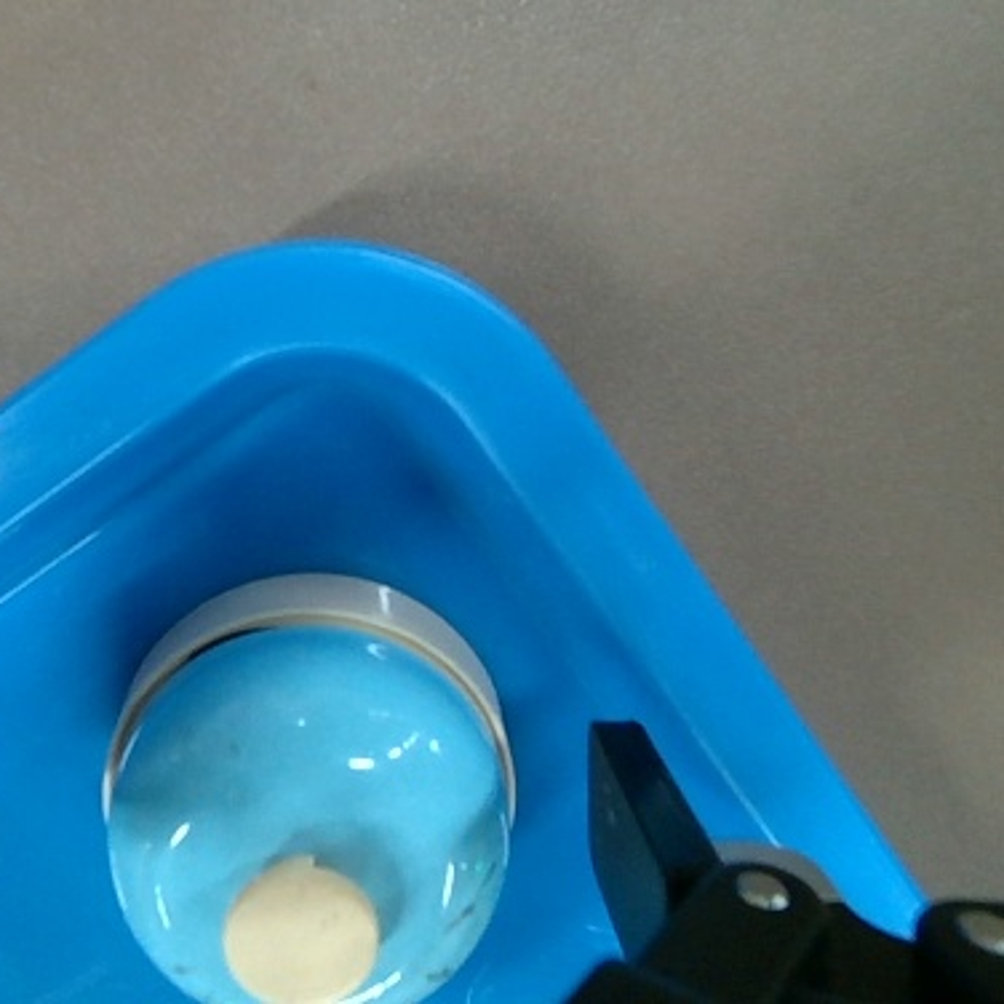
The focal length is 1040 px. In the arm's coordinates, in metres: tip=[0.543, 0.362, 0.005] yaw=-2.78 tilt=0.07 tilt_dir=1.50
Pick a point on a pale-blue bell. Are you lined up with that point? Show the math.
Pale-blue bell: pixel (308, 778)
Going straight down, the gripper lands at: (285, 743)
Error right in the picture ~ 0.005 m
Error up in the picture ~ 0.009 m (as if seen from straight overhead; perspective puts the point's pixel below the landing spot)
Picture right, in the arm's axes = (cos(yaw), sin(yaw)) = (cos(-2.78), sin(-2.78)) = (-0.935, -0.354)
Picture up, in the arm's axes = (-sin(yaw), cos(yaw)) = (0.354, -0.935)
Move = error right * picture right + error up * picture up = 0.005 * (-0.935, -0.354) + 0.009 * (0.354, -0.935) = (-0.001, -0.010) m
Goal = tip + move = (0.543, 0.362) + (-0.001, -0.010) = (0.542, 0.352) m
Length of the move = sqrt((-0.001)**2 + (-0.010)**2) = 0.010 m
Lined up (within 0.02 m)? 0.010 < 0.02, so yes
